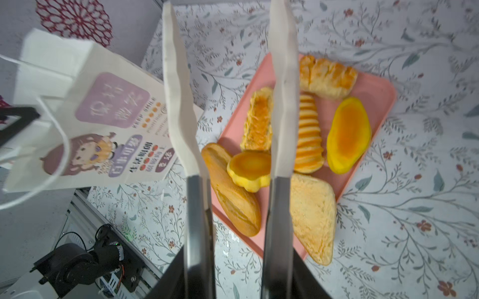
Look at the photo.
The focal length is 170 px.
What movement along the gripper's own three axes takes its tips to the pink tray seen at (373, 89)?
1. 10 inches to the left, 1 inch down, 10 inches forward
2. 10 inches to the right, 1 inch up, 10 inches forward
3. 10 inches to the left, 1 inch up, 10 inches forward
4. 10 inches to the right, 1 inch down, 10 inches forward
-> 2.
how far till the fingertips are even with the baguette seen at (238, 201)
1. 13 inches
2. 7 inches
-> 2.
How much do the fingers need to go left or right to get in line with the sugar-dusted bread seen at (313, 201)?
1. 5 inches to the left
2. 5 inches to the right
-> 2.
Along the direction of approach, how far does the sugar-dusted bread seen at (313, 201) lie ahead of the tips?
1. 9 inches
2. 6 inches
-> 2.
